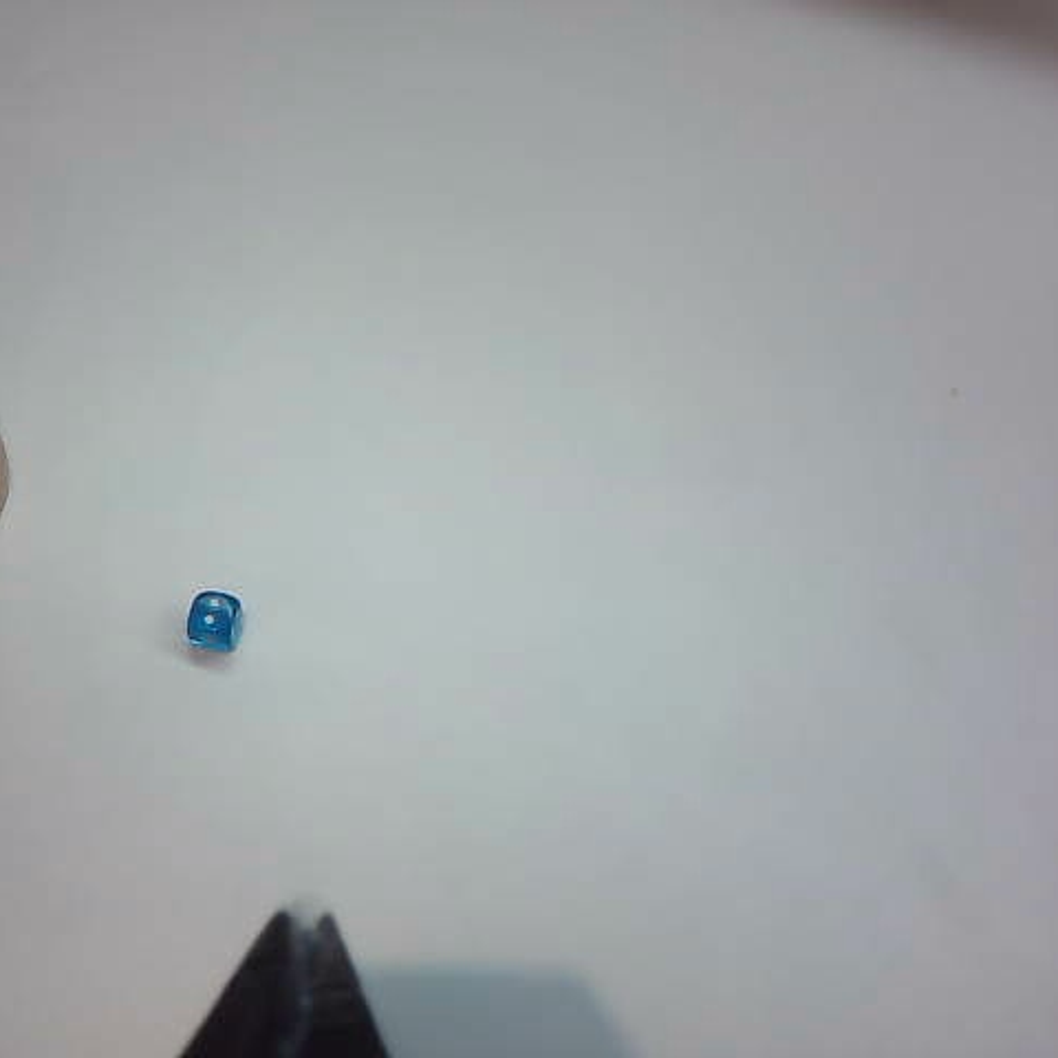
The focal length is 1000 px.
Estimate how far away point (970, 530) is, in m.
0.30
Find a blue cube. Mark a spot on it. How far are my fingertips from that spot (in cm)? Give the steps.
Where the fingertips would meet: pixel (302, 916), depth: about 9.6 cm
Blue cube: pixel (214, 618), depth: about 25.1 cm
Forward = object depth - fingertip depth = 25.1 - 9.6 = 15.5 cm
Right of the fingertips: about -3.7 cm
Down from the fingertips: about -1.4 cm
Total distance = sqrt(forward^2 + right^2 + down^2) = sqrt(15.5^2 + (-3.7)^2 + (-1.4)^2) = 16.0 cm
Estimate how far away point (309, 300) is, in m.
0.33
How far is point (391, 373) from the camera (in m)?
0.31
